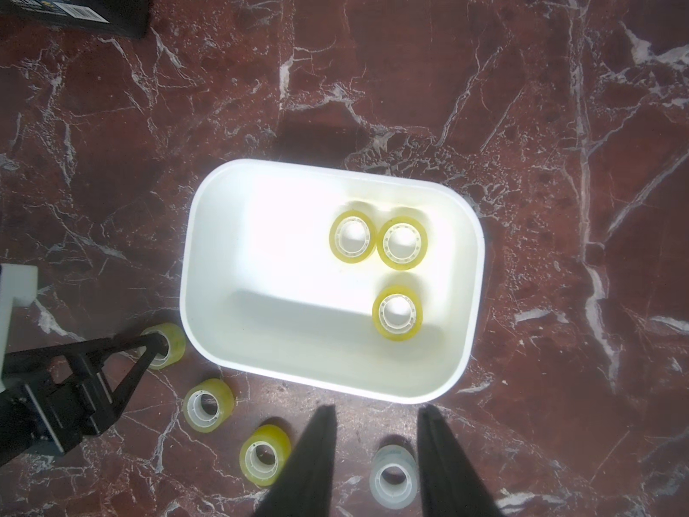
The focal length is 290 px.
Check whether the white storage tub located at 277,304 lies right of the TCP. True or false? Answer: False
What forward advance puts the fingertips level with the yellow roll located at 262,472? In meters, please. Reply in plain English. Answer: The remaining forward travel before the fingers are even with the yellow roll located at 262,472 is 0.109m.
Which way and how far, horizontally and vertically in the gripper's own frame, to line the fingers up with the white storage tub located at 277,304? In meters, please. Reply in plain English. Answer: The sideways and vertical offset from the gripper's axis to the white storage tub located at 277,304 is 0.105m to the left and 0.092m down.
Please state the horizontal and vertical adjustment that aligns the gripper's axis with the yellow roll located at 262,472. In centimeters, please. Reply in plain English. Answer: To line the gripper up with the yellow roll located at 262,472 in its own frame, it should move 11.6cm to the left and 23.1cm down.
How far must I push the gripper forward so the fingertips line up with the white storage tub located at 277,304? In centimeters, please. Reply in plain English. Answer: The gripper's remaining advance to be level with the white storage tub located at 277,304 is 18.7cm.
